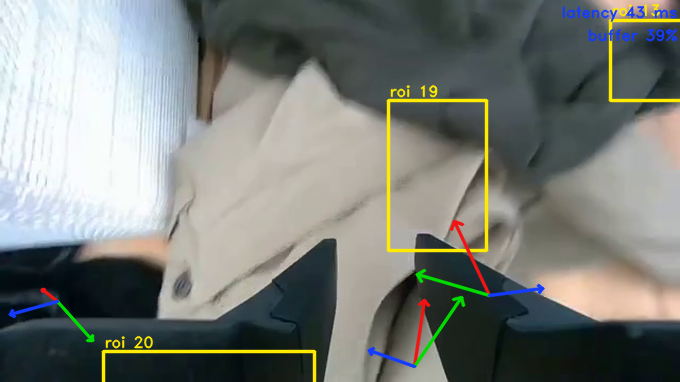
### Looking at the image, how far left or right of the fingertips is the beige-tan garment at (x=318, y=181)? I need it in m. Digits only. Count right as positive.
-0.024

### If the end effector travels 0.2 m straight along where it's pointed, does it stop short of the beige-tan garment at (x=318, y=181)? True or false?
False.

